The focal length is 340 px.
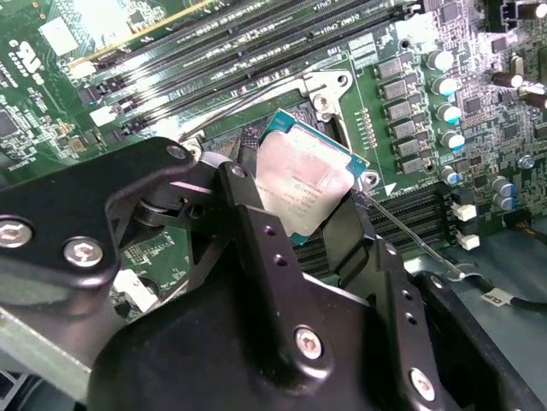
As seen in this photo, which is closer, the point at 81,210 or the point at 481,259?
the point at 81,210

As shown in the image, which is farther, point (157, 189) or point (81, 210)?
point (157, 189)

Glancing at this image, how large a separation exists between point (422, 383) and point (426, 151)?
139 millimetres

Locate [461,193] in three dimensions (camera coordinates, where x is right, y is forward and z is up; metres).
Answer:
(0.097, 0.173, 0.005)

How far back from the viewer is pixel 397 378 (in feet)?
0.22

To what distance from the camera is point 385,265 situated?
0.353 ft

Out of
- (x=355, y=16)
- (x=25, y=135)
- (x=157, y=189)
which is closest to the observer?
(x=157, y=189)

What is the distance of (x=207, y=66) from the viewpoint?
0.16 m

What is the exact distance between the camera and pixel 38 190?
6.7 cm

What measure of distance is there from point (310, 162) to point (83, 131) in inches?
4.77

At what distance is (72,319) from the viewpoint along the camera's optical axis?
59 mm

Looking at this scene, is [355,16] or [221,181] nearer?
[221,181]

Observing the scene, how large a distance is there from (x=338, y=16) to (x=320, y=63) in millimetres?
21

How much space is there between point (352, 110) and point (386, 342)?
123mm

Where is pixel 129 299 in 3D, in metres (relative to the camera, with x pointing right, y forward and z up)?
(-0.094, 0.223, -0.063)

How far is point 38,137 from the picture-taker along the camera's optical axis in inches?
6.94

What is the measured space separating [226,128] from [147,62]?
46 millimetres

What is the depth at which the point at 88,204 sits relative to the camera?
0.231ft

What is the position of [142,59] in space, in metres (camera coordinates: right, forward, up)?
(-0.059, 0.154, 0.066)

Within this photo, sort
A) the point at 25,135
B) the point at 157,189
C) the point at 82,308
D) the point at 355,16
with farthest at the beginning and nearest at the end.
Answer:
the point at 25,135, the point at 355,16, the point at 157,189, the point at 82,308

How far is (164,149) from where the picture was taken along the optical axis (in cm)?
10.0

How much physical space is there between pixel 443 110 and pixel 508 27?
0.04 metres

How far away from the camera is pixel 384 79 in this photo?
6.39 inches
